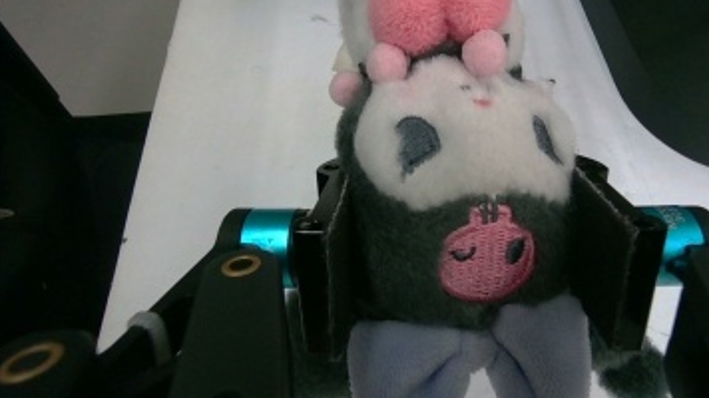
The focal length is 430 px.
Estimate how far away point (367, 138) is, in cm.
6.9
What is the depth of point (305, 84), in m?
0.28
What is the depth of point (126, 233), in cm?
23.2
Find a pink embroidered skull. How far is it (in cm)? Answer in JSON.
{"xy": [486, 265], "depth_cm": 6.6}
